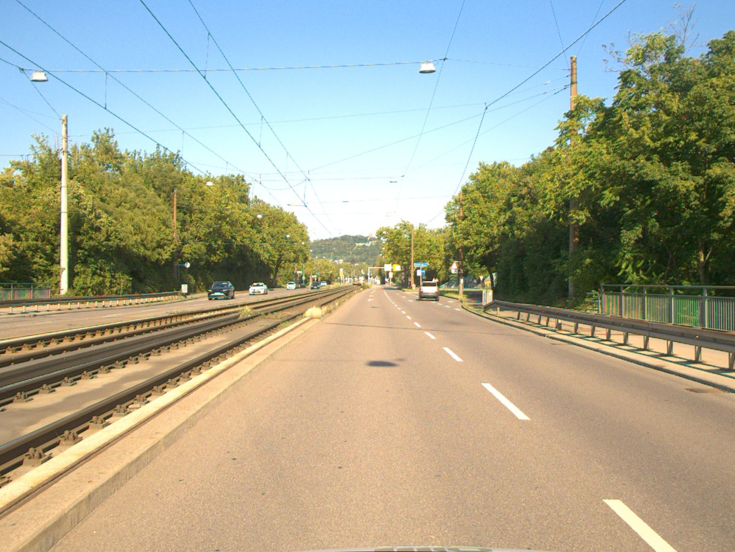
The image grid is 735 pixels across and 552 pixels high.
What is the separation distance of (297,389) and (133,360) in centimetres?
451

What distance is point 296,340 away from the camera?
56.9 feet

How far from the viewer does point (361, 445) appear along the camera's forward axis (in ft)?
21.8

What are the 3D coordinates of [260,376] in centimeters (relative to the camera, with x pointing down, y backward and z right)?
(145, -1129, -161)

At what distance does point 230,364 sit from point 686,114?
2121 centimetres

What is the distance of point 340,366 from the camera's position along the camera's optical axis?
1287 cm

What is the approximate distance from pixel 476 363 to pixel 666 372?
3.38 metres

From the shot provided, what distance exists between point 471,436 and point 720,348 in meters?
7.03

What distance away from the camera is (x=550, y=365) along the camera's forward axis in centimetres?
1383

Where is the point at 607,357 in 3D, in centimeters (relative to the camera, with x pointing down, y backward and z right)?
(165, -1557, 509)

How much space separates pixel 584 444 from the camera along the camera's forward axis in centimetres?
691

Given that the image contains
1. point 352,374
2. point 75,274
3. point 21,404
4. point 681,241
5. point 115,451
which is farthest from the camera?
point 75,274

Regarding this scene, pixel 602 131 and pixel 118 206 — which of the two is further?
pixel 118 206

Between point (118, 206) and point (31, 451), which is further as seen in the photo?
point (118, 206)

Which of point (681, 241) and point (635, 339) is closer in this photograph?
point (635, 339)

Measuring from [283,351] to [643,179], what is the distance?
16539mm

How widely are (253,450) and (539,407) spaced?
3903mm

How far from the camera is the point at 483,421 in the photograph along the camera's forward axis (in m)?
8.05

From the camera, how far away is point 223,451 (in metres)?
6.58

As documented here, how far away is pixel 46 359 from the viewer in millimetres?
13588

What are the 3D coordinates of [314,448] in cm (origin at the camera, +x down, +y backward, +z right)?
(150, -682, -49)

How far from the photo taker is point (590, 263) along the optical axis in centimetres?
3404

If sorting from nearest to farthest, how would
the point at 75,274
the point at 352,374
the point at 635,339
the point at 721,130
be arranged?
the point at 352,374, the point at 635,339, the point at 721,130, the point at 75,274
